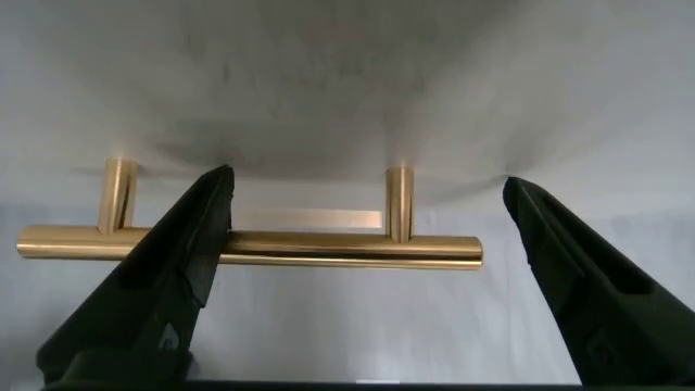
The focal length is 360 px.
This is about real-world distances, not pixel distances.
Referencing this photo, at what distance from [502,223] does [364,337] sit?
0.884ft

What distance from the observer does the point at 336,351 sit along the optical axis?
49.9 cm

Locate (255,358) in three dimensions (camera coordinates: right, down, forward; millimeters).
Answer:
(-124, 223, 487)

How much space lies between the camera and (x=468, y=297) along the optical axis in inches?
20.95

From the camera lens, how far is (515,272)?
546mm

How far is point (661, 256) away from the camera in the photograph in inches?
22.67

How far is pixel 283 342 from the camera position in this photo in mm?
494

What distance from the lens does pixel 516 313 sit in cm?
53.8

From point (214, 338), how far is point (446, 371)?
0.33 m

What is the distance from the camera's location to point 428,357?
1.685 feet

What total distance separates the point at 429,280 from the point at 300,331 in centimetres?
19.9

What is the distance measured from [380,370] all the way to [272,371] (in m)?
0.15

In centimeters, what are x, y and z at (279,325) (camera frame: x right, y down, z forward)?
(-9.3, 18.0, 49.7)

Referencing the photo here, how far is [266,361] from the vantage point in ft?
1.60

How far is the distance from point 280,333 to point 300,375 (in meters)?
0.06

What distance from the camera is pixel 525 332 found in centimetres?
53.6

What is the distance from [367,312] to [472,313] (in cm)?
15.8

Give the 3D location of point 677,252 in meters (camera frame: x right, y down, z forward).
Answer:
(0.535, 0.093, 0.580)
